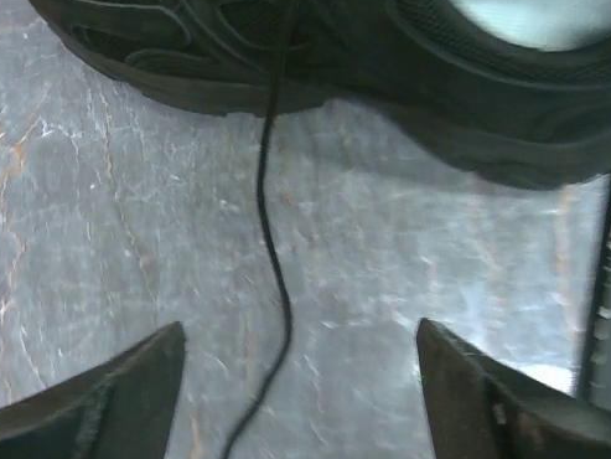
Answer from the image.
[request] Using clock directions with 12 straight ahead, is the shoe at <534, 80> nearer 3 o'clock or 9 o'clock for someone in front of the camera facing it?
[reply] 9 o'clock
[request] Measuring distance in pixels from the image's bottom edge, which of the pale insole at <548, 11> or the shoe at <534, 80> is farther?
[reply] the pale insole
[request] Trimming the image from the top edge downward, which of the shoe at <534, 80> or the pale insole at <548, 11> stays visible longer?
[reply] the shoe
[request] If you cut the photo in half but wanted to keep the pale insole at <548, 11>, which half would you keep, right or left?
[reply] right
